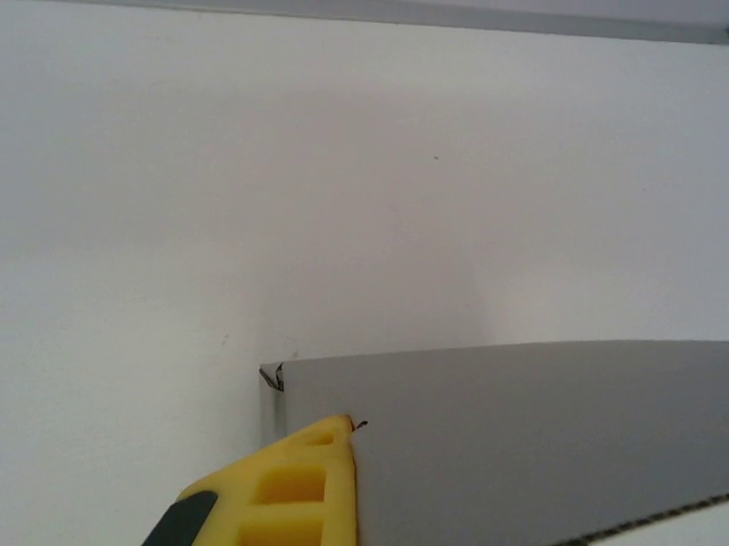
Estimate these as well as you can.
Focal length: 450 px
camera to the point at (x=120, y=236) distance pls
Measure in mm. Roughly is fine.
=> 241 mm
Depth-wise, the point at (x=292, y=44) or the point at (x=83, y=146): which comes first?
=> the point at (x=83, y=146)
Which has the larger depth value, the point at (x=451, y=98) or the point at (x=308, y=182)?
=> the point at (x=451, y=98)
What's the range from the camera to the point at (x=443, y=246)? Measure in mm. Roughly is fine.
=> 299 mm
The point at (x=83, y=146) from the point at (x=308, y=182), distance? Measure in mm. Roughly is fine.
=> 128 mm
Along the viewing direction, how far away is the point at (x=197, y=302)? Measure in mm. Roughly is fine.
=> 243 mm
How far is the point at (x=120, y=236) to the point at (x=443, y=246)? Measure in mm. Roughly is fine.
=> 195 mm
